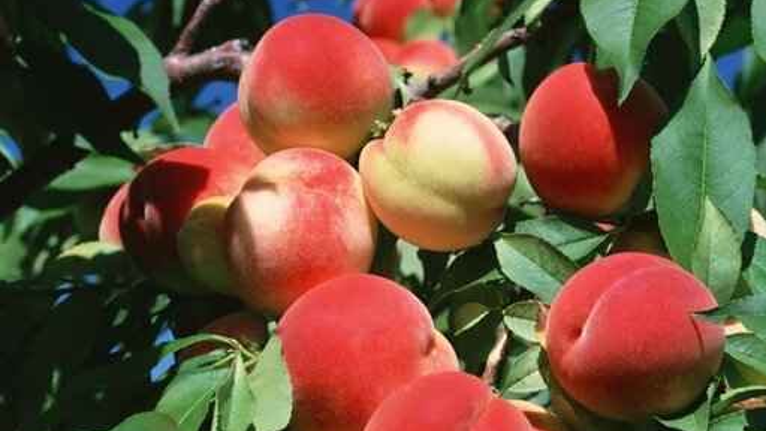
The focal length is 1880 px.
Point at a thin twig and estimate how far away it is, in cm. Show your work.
Position in the image: (495, 358)
Edges: (488, 385), (504, 325)
Size in pixels = √((504 − 488)² + (385 − 325)²) = 62 px
Actual size ≈ 2.6 cm
Distance from the camera = focal length × actual size / size in pixels = 1880 × 2.6 / 62 = 78.8 cm
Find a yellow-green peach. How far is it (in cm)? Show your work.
Position in the image: (440, 175)
Edges: (359, 168), (515, 181)
Size in pixels = √((515 − 359)² + (181 − 168)²) = 157 px
Actual size ≈ 6.8 cm
Distance from the camera = focal length × actual size / size in pixels = 1880 × 6.8 / 157 = 81.4 cm
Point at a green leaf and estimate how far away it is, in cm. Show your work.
Position in the image: (705, 178)
Edges: (705, 280), (708, 62)
Size in pixels = √((708 − 705)² + (280 − 62)²) = 218 px
Actual size ≈ 9.0 cm
Distance from the camera = focal length × actual size / size in pixels = 1880 × 9.0 / 218 = 77.6 cm
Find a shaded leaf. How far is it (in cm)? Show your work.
Position in the image: (533, 264)
Edges: (495, 241), (563, 283)
Size in pixels = √((563 − 495)² + (283 − 241)²) = 80 px
Actual size ≈ 3.3 cm
Distance from the camera = focal length × actual size / size in pixels = 1880 × 3.3 / 80 = 77.5 cm
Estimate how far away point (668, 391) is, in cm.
71.8
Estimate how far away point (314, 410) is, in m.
0.751
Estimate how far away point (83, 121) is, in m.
0.949
